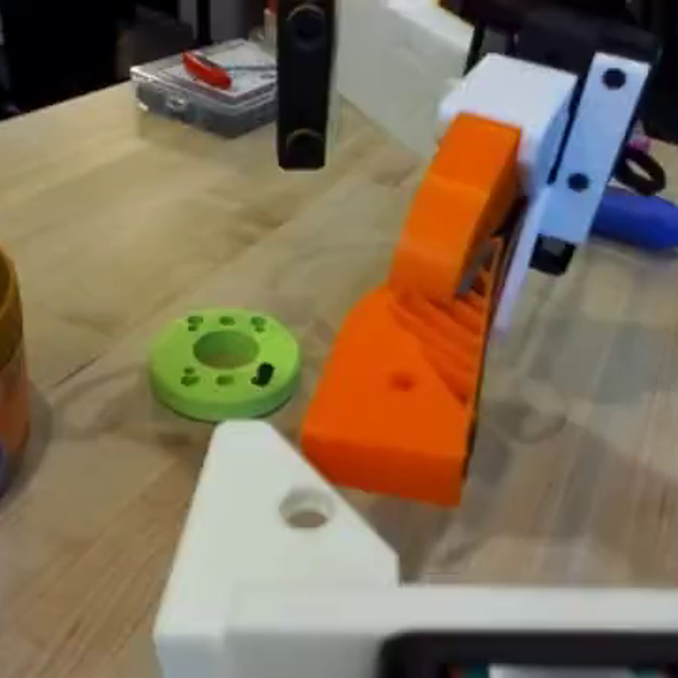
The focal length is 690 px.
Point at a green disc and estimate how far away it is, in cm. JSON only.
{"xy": [225, 349], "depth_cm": 42.2}
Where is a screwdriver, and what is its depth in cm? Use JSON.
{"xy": [648, 223], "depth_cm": 61.5}
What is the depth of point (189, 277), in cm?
49.3
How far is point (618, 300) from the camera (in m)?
0.556
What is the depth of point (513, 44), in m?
0.239
